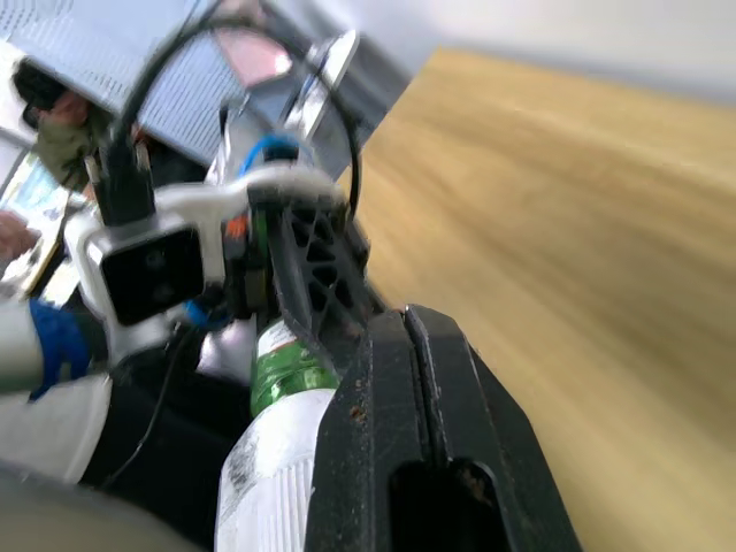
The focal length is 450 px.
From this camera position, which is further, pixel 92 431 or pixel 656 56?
pixel 92 431

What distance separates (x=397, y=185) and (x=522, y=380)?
293 mm

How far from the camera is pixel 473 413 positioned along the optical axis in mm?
63

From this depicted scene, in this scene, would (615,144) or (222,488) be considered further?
(615,144)

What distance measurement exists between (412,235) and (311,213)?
31.4cm

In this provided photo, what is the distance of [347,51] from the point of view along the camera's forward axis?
3.032 feet

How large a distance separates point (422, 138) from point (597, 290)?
0.307 metres

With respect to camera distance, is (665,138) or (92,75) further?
(92,75)

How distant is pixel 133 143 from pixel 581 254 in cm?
31.0

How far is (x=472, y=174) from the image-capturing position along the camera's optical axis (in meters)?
0.462

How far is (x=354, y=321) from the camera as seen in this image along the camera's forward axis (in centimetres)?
14.0

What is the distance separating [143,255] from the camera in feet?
0.587

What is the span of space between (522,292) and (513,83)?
0.835 ft

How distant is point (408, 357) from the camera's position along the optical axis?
73mm

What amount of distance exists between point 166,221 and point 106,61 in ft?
4.413

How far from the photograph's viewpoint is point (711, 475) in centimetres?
24.1

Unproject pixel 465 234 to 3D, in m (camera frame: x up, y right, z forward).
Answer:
(0.041, 0.092, 0.434)

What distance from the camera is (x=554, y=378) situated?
1.044 ft

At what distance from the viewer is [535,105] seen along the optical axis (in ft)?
1.462

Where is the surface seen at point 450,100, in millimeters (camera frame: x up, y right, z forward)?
(216, 99, 548)

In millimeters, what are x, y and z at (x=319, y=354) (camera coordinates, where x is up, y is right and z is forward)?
(-22, -14, 128)

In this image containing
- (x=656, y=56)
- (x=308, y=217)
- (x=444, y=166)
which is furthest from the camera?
(x=444, y=166)

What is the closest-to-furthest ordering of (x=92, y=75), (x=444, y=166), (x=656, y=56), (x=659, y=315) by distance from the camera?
(x=659, y=315) < (x=656, y=56) < (x=444, y=166) < (x=92, y=75)
